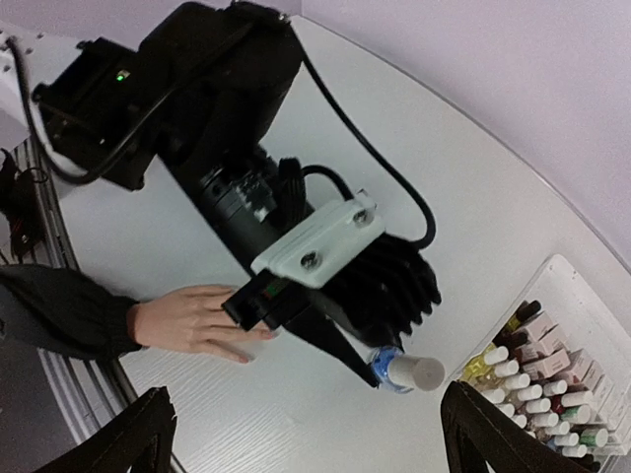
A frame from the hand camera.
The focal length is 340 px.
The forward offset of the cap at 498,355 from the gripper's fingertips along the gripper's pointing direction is 15.9 cm.
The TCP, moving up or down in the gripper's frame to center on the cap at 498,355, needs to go 16.4 cm down.
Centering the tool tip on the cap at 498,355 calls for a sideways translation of 20.7 cm right.
